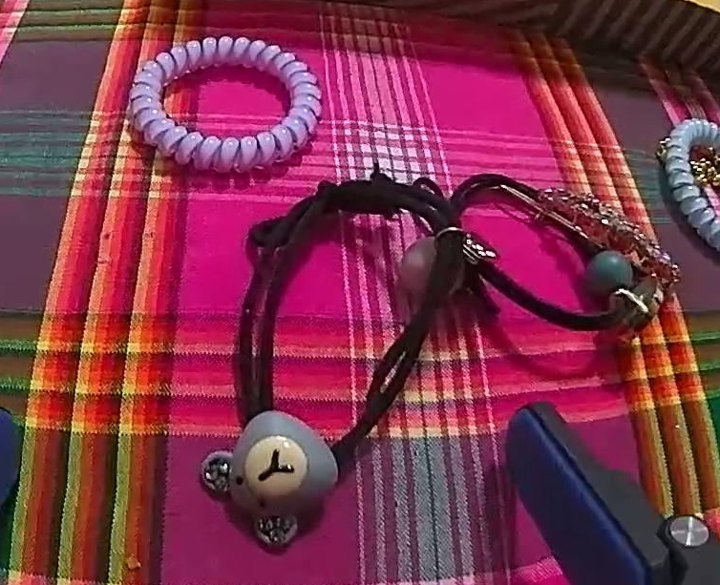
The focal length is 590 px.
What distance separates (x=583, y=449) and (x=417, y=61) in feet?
0.45

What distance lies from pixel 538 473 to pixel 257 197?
94 mm

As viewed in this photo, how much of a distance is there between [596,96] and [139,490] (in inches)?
7.72

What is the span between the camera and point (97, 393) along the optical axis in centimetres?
11.5

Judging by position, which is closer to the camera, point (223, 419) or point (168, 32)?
point (223, 419)

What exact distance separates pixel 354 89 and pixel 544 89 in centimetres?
7.2

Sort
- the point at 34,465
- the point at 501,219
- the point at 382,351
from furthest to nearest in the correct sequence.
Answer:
the point at 501,219 > the point at 382,351 > the point at 34,465

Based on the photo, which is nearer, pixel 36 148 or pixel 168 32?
pixel 36 148

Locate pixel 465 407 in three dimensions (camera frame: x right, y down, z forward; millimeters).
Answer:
(24, 26, 132)

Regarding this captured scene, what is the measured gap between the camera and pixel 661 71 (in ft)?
0.72

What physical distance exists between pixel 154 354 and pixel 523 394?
86mm

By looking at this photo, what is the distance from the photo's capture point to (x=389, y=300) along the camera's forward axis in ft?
0.46

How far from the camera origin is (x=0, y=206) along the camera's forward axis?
0.424ft

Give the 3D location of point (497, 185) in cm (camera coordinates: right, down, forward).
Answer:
(3.9, -2.9, 16.2)

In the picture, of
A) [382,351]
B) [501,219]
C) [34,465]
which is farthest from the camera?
[501,219]

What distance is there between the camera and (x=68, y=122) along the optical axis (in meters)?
0.15

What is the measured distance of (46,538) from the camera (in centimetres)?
9.8

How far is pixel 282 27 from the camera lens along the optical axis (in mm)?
182

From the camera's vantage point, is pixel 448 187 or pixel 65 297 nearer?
pixel 65 297

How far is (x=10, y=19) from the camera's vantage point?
162 millimetres

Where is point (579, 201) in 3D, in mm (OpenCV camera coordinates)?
(64, -25, 160)

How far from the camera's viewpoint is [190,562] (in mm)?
103

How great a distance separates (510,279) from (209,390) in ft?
0.24
